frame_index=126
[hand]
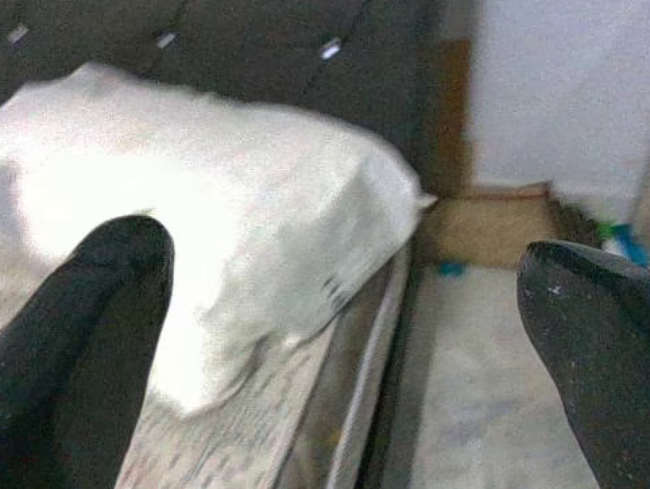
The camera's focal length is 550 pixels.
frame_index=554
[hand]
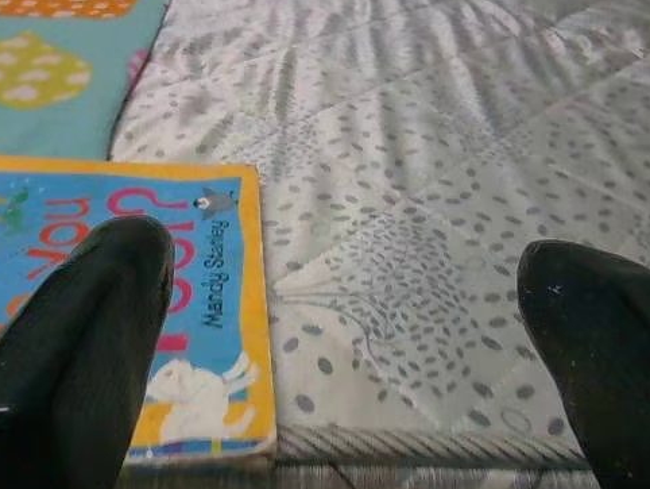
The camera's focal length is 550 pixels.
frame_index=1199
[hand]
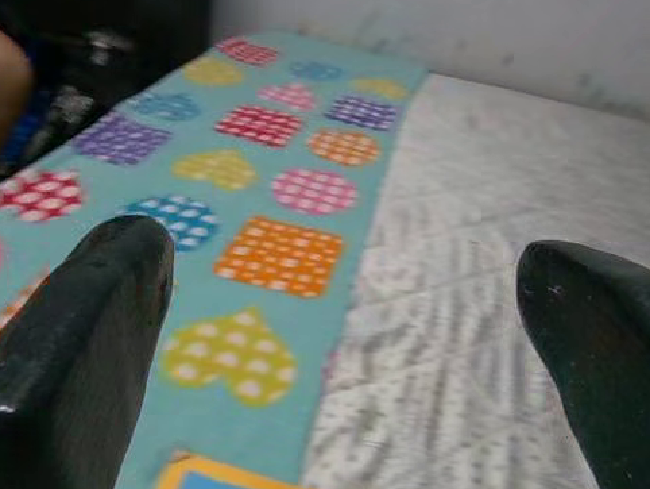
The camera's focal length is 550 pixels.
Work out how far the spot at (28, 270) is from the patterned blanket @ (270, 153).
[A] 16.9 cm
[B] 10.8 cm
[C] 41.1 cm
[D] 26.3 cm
C
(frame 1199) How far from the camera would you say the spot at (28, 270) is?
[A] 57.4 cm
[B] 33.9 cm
A
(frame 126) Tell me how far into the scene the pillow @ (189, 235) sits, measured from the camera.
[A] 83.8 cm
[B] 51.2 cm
B
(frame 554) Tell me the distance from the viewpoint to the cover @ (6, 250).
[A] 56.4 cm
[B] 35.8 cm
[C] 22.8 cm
C
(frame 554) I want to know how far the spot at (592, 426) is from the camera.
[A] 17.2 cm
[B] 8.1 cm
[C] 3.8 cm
B
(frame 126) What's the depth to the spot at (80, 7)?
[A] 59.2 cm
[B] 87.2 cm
B
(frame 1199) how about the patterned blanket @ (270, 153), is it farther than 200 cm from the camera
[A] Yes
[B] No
B
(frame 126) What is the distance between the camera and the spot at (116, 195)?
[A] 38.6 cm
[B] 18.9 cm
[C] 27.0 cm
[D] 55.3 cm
D
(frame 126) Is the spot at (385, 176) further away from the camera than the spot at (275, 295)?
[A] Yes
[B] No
A
